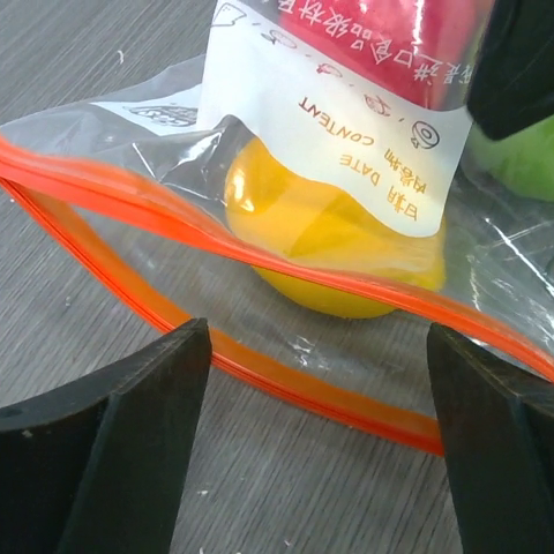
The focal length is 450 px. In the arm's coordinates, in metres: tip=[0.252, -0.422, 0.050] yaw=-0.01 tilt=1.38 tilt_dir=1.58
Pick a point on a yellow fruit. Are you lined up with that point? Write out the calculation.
Yellow fruit: pixel (302, 219)
Spot straight below the gripper: (326, 358)
Offset right in the image ≈ 0.000 m
Offset up in the image ≈ 0.019 m
Image right, in the arm's axes = (cos(yaw), sin(yaw)) = (cos(-0.01), sin(-0.01)) = (1.000, -0.010)
Image up, in the arm's axes = (-sin(yaw), cos(yaw)) = (0.010, 1.000)
Move = offset right × image right + offset up × image up = 0.000 × (1.000, -0.010) + 0.019 × (0.010, 1.000) = (0.000, 0.019) m
Goal = tip + move = (0.252, -0.422) + (0.000, 0.019) = (0.252, -0.403) m
Distance to move = √(0.000² + 0.019²) = 0.019 m
Lined up (within 0.02 m)? 0.019 < 0.02, so yes
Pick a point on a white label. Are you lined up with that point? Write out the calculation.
White label: pixel (336, 127)
Spot straight below the gripper: (326, 358)
Offset right in the image ≈ 0.011 m
Offset up in the image ≈ 0.043 m
Image right, in the arm's axes = (cos(yaw), sin(yaw)) = (cos(-0.01), sin(-0.01)) = (1.000, -0.010)
Image up, in the arm's axes = (-sin(yaw), cos(yaw)) = (0.010, 1.000)
Move = offset right × image right + offset up × image up = 0.011 × (1.000, -0.010) + 0.043 × (0.010, 1.000) = (0.011, 0.043) m
Goal = tip + move = (0.252, -0.422) + (0.011, 0.043) = (0.263, -0.379) m
Distance to move = √(0.011² + 0.043²) = 0.044 m
Lined up (within 0.02 m)? 0.044 ≥ 0.02, so no
